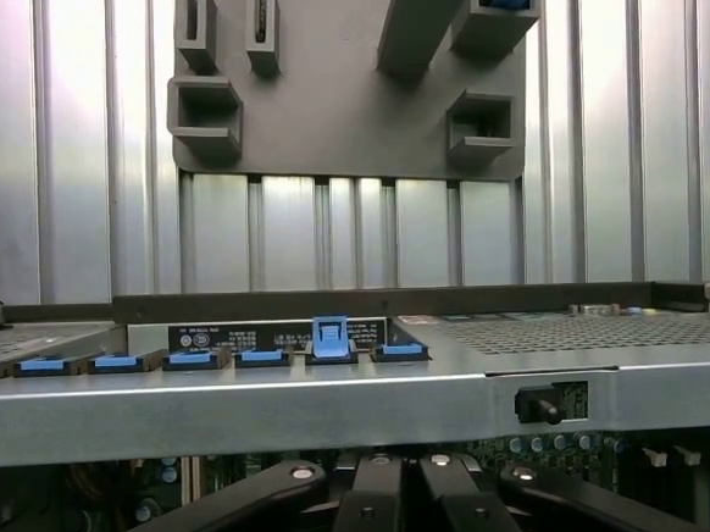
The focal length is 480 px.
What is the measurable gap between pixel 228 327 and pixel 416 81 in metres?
0.183

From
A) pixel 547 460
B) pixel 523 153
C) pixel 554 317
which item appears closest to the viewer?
pixel 554 317

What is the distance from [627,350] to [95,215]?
10.99 inches

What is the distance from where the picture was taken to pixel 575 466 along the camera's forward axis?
0.898 ft

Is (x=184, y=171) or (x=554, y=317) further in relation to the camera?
(x=184, y=171)

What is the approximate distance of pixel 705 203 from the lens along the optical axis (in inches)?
11.94

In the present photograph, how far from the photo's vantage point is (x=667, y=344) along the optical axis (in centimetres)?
15.4

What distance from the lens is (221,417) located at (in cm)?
11.7

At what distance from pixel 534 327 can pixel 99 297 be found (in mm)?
239

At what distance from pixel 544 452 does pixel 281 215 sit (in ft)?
0.679

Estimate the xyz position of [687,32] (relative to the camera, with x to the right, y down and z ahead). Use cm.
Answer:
(21.7, -15.3, 30.6)

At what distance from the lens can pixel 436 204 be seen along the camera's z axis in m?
0.295

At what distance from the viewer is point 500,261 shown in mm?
296

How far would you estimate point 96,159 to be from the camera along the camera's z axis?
0.933ft

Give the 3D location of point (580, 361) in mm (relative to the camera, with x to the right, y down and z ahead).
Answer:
(63, 27, 132)

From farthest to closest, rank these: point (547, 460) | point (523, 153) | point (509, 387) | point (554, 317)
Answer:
point (523, 153) → point (547, 460) → point (554, 317) → point (509, 387)

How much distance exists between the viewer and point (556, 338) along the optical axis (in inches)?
7.00

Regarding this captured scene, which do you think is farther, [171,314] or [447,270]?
[447,270]

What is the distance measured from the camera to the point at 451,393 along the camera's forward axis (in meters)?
0.120

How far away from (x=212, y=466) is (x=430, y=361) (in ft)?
0.580

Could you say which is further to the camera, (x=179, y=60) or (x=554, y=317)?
(x=179, y=60)

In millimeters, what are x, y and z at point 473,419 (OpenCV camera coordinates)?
(30, 39, 120)

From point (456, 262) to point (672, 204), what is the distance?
148 millimetres
